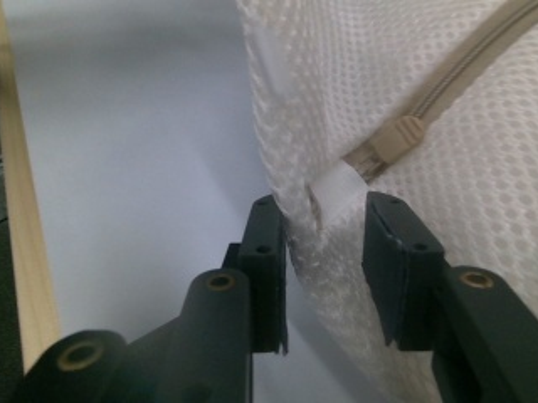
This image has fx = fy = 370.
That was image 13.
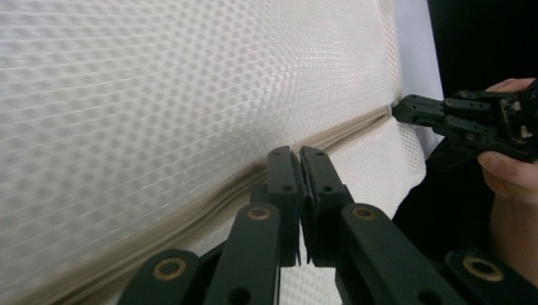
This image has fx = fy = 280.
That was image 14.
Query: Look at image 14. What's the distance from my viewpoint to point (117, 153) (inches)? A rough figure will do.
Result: ~4 inches
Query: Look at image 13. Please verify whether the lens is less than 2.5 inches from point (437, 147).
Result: no
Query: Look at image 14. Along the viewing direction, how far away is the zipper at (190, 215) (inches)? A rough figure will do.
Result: ~4 inches
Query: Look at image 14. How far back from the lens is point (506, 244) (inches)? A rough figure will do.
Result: ~13 inches
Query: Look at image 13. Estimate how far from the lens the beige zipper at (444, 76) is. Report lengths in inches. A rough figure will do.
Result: ~6 inches
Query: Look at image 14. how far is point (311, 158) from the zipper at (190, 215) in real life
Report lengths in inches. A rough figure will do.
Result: ~2 inches
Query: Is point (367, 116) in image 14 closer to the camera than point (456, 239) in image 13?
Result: no
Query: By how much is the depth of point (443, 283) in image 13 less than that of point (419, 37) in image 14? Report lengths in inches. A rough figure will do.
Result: 12 inches
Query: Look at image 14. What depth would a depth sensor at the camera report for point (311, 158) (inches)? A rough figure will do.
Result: ~4 inches
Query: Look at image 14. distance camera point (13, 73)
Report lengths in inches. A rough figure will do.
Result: ~3 inches
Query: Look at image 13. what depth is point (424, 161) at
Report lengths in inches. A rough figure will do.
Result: ~6 inches
